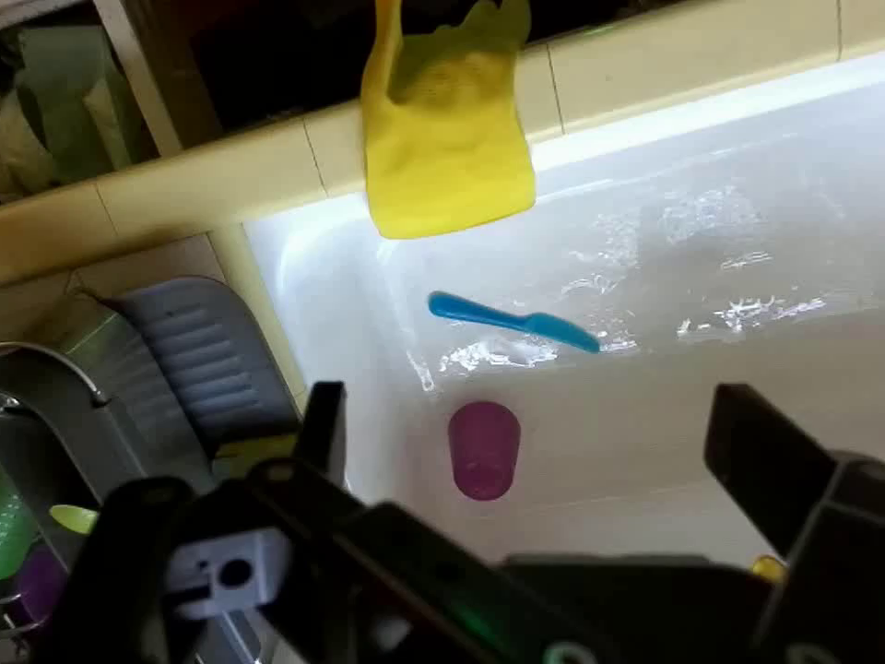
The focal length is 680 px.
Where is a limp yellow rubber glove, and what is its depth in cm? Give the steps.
Location: (451, 176)
Opposite edges: (363, 120), (517, 115)
Size in pixels = √((517 − 363)² + (120 − 115)²) = 154 px
Physical size ≈ 9.3 cm
Distance = focal length × physical size ÷ size in pixels = 680 × 9.3 ÷ 154 = 41.1 cm
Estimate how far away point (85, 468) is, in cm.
38.3
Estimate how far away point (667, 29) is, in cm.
38.2
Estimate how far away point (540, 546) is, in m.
0.73
